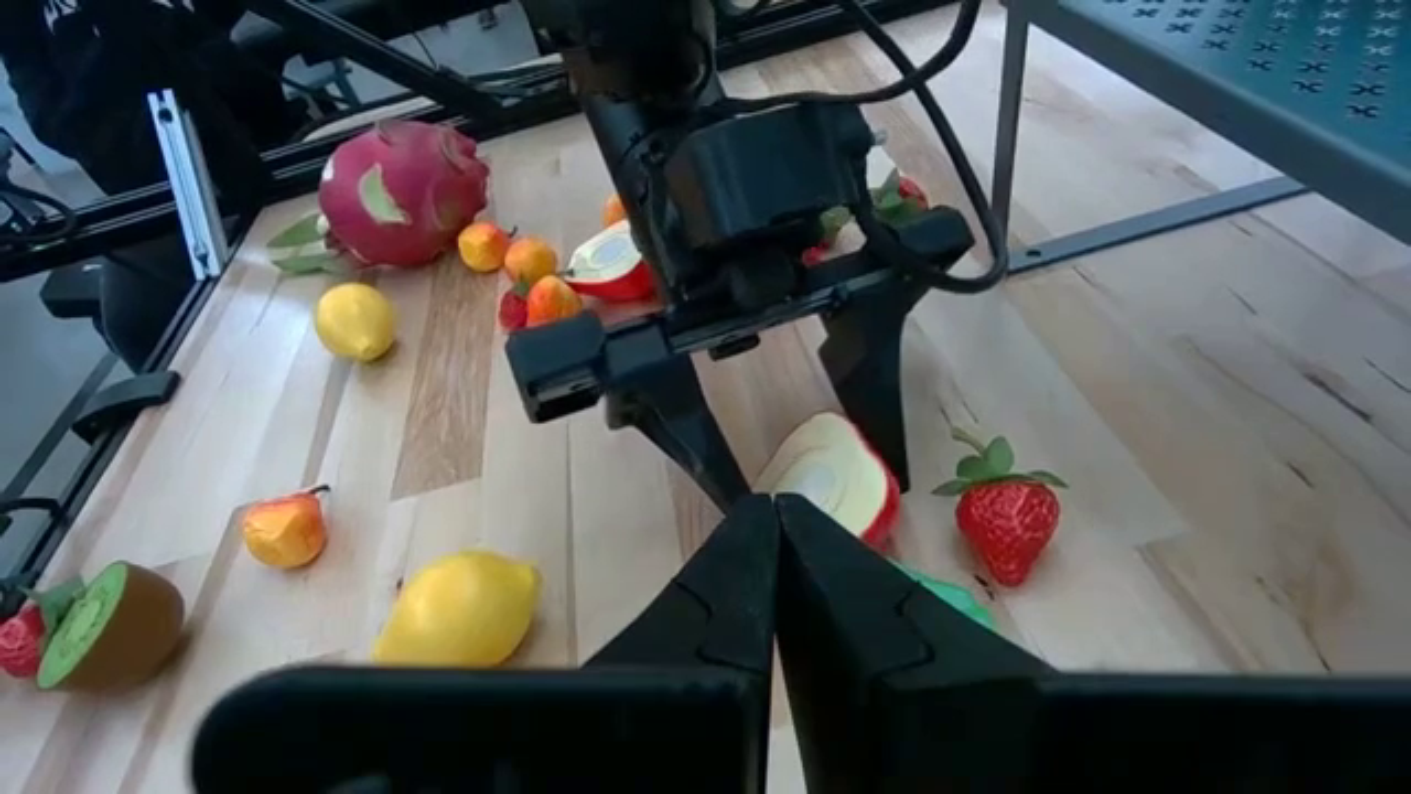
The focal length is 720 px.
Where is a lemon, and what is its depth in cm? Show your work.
Location: (464, 609)
Endpoints: (392, 607), (531, 611)
Size in pixels = sqrt((531 - 392)^2 + (611 - 607)^2) = 139 px
Physical size: about 4.8 cm
Depth = focal length * physical size / size in pixels = 720 * 4.8 / 139 = 24.9 cm
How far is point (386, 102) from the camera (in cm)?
71.2
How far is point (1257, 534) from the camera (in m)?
0.237
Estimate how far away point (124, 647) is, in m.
0.275
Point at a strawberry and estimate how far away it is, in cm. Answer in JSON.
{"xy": [1006, 510], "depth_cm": 23.4}
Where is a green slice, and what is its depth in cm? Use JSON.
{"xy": [91, 614], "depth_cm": 27.8}
